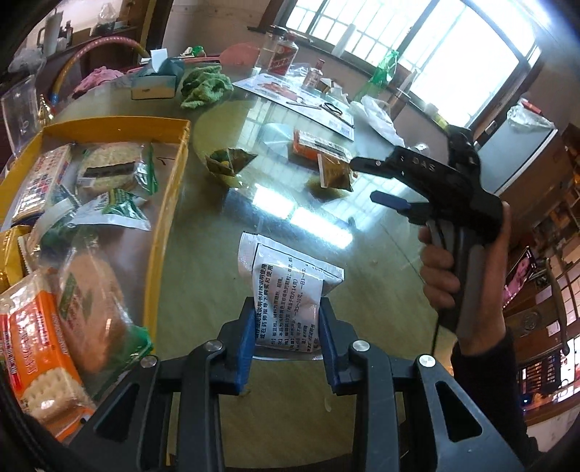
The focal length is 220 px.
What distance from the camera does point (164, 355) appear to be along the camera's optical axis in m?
0.16

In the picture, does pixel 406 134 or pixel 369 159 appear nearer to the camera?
pixel 369 159

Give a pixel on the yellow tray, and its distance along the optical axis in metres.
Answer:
(170, 203), 0.164 metres

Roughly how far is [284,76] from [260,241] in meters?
0.77

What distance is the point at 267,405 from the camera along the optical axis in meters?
0.17

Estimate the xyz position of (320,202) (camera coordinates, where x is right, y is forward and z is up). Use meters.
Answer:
(0.049, 0.324, 0.064)

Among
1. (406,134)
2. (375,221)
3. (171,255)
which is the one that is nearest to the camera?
(171,255)

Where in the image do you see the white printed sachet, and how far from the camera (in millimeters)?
[290,291], 110 millimeters

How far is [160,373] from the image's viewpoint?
63 mm

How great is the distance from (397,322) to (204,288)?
252 millimetres

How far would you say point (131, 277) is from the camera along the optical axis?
0.12 metres

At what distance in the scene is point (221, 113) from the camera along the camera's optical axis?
33.5 centimetres

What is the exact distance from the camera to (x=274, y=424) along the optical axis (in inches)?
6.20

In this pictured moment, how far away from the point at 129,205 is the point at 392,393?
0.18m

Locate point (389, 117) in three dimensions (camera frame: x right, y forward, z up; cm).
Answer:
(37.3, 65.6, 46.7)

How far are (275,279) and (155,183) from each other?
16.1cm

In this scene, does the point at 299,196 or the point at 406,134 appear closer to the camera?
the point at 299,196

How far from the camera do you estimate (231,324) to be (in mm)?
94

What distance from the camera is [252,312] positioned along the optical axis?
103 mm
